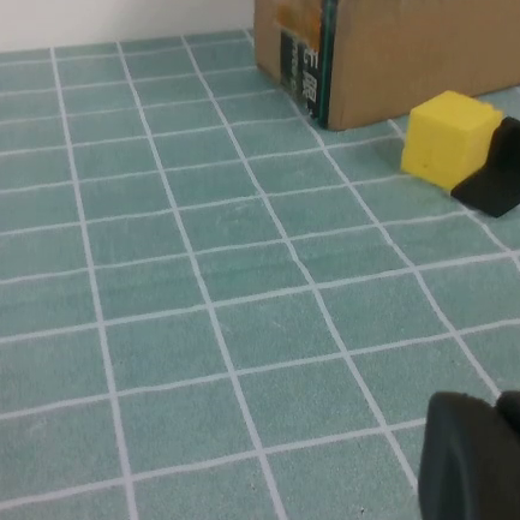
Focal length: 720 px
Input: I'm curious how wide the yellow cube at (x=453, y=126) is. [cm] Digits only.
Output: 4.4
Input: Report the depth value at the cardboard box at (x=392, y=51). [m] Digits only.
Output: 0.436
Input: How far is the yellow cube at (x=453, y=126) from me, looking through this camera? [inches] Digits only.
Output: 15.0
